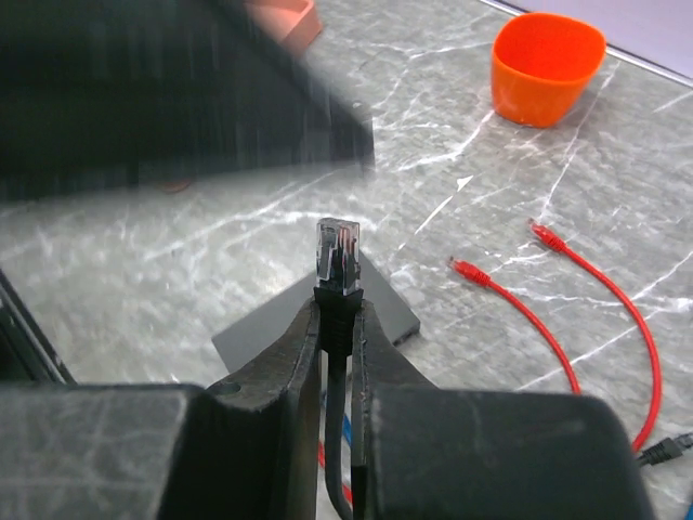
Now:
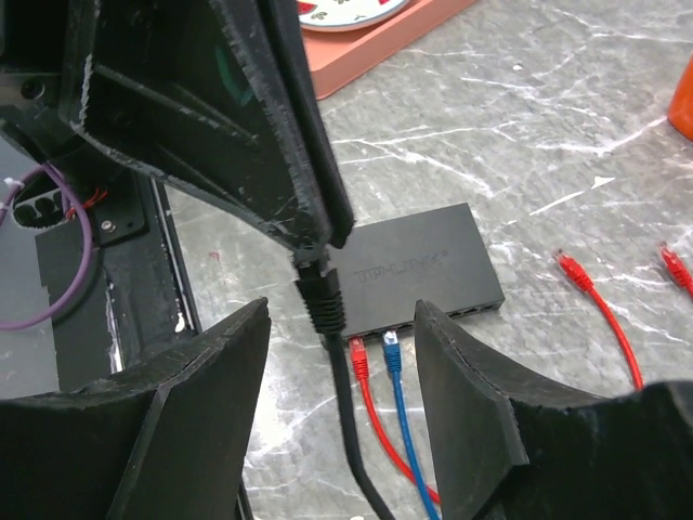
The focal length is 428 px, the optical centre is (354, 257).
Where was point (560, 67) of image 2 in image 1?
[393, 93]
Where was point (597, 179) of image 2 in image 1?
[459, 181]
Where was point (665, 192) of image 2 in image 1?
[516, 174]
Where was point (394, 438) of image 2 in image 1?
hidden
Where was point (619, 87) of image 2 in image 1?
[447, 95]
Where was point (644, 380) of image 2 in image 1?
[562, 345]
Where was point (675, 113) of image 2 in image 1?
[498, 104]
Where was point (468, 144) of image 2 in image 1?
[338, 187]
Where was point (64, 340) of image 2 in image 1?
out of view
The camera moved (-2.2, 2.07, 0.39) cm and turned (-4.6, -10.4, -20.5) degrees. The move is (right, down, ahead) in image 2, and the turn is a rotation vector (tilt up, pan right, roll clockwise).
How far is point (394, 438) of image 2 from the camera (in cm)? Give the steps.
In image 1: hidden, so can't triangulate
Estimated depth ≈ 33.8 cm
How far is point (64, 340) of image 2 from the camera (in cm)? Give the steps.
In image 1: out of view, so can't triangulate
Estimated depth ≈ 39.2 cm
